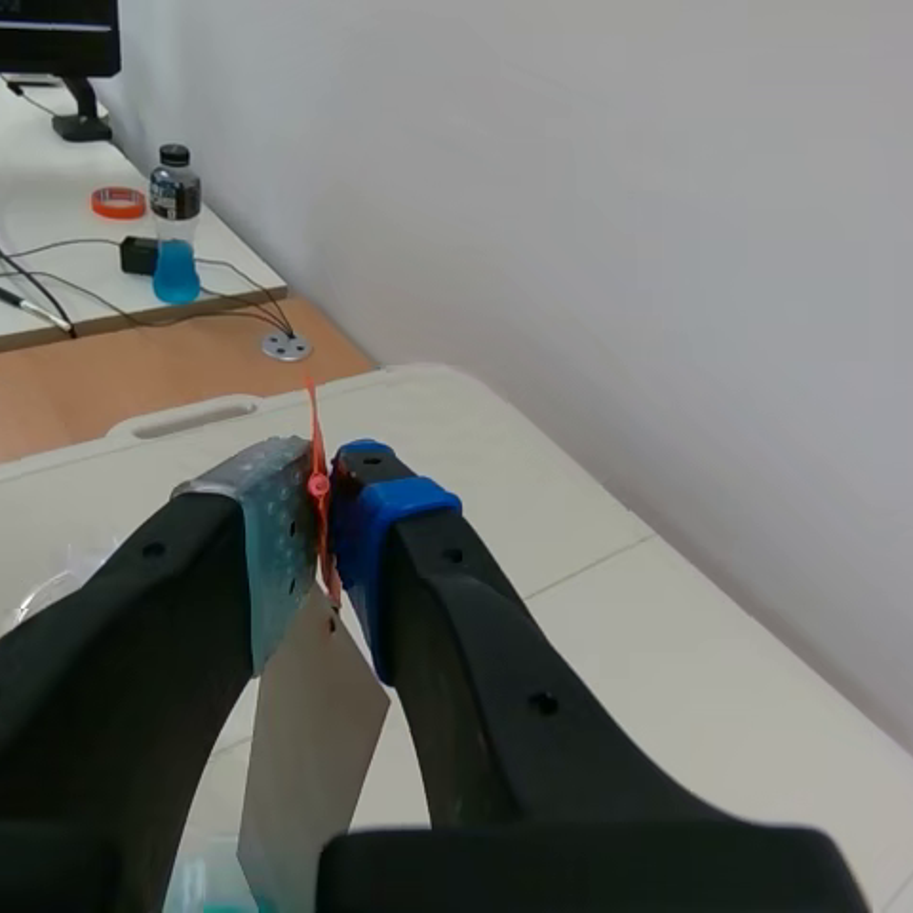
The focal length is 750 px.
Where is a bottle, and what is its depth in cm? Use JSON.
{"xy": [172, 181], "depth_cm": 99.4}
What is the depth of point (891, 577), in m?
0.594
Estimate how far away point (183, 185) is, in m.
0.999
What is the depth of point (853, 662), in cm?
63.9
